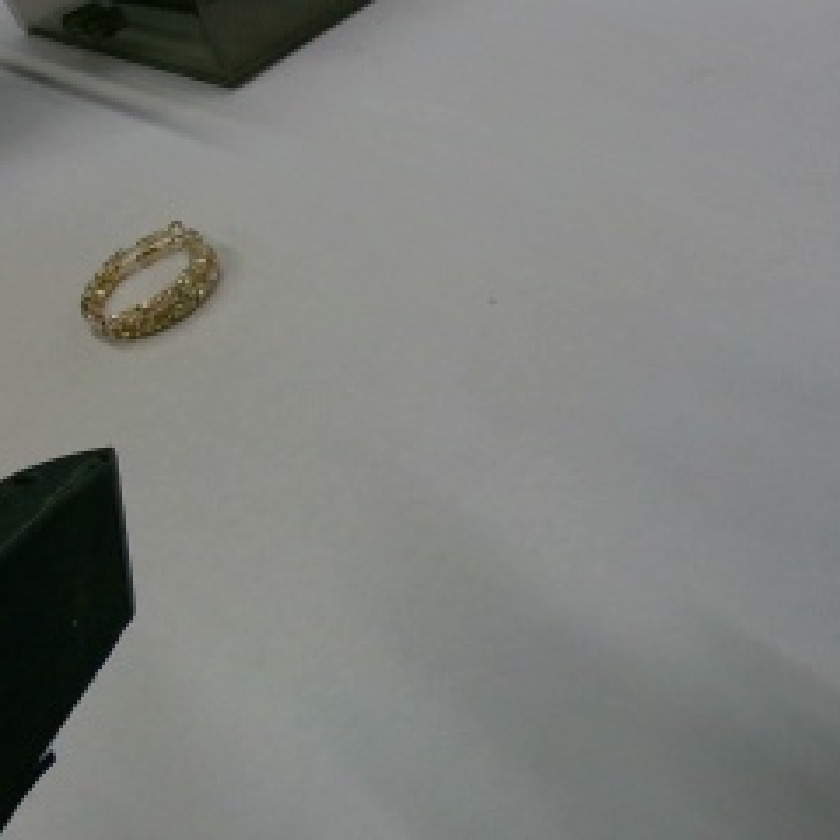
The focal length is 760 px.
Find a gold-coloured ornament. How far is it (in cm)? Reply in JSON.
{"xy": [183, 295], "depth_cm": 22.6}
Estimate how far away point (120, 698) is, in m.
0.146
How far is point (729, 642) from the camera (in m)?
0.126
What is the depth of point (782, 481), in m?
0.144
